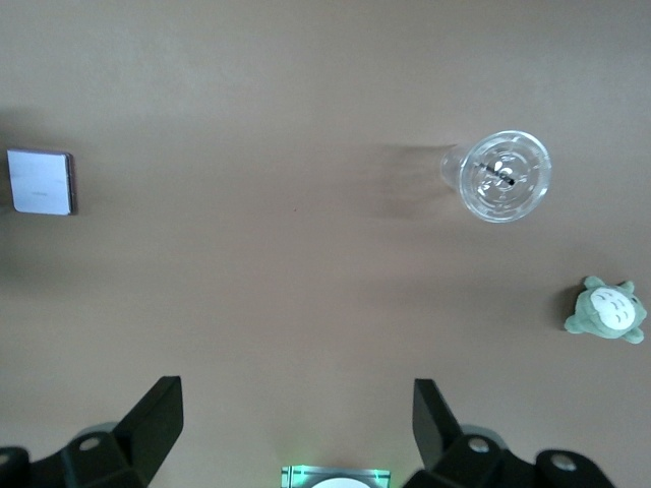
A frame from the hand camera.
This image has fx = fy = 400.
Tell me the distance between the camera and the spot at 327,273. Report lengths in cm. Answer in a sentence.
The camera is 60.1cm from the spot at 327,273.

The spot at 334,154 is how far from the camera in cm? Tell me briefly.
About 55.1cm.

For this image, determine the depth of the spot at 519,465. Report lengths in cm. Tell me briefly.
10.4cm from the camera.

Am I right that the spot at 622,21 is closer to the camera than the spot at 172,347, or not?
Yes

Estimate the distance from the camera to the spot at 304,403. Report lengths in cm. Tell me briefly.
About 66.6cm.

